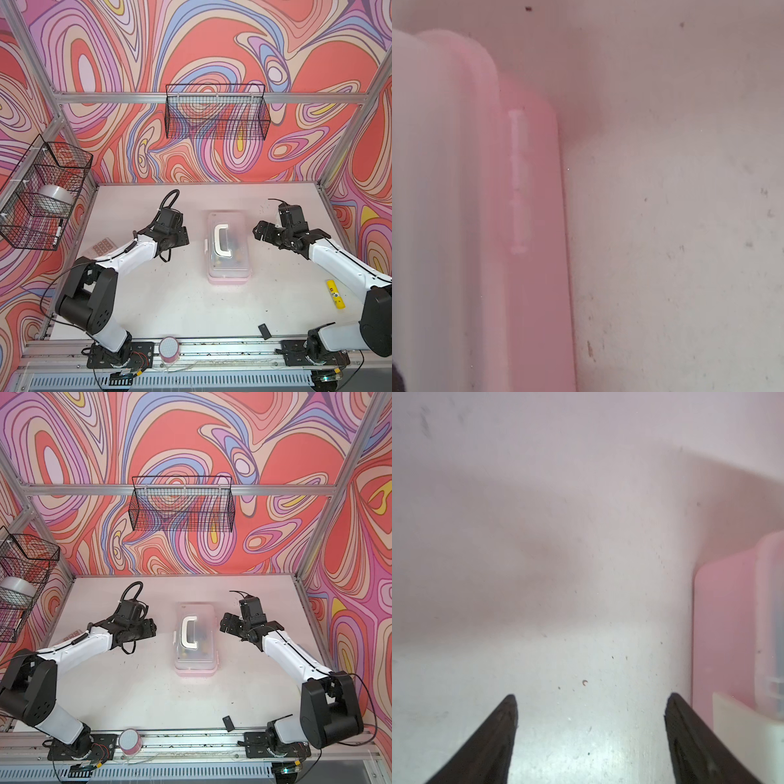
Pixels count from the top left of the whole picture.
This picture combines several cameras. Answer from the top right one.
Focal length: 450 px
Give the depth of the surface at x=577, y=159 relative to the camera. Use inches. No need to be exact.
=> 9 inches.
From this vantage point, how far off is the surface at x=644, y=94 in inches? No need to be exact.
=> 9 inches.
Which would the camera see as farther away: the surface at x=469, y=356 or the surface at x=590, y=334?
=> The surface at x=590, y=334.
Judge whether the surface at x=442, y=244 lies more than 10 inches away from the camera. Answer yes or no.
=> No.
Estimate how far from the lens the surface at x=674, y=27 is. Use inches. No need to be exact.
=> 9 inches.
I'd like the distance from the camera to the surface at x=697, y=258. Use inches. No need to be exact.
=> 8 inches.
